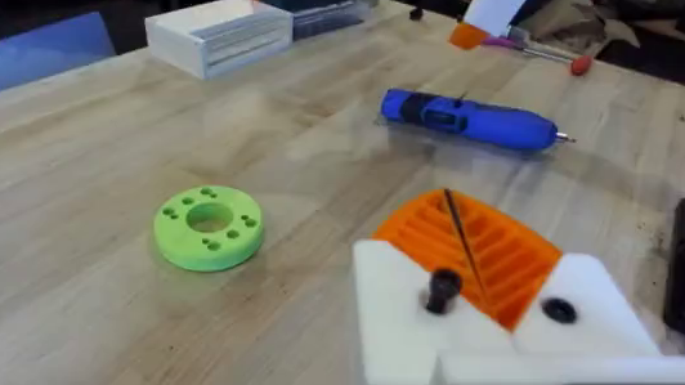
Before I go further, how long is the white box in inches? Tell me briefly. Roughly 8.3 in at its longest.
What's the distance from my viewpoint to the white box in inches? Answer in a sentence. I'd estimate 24.6 in.
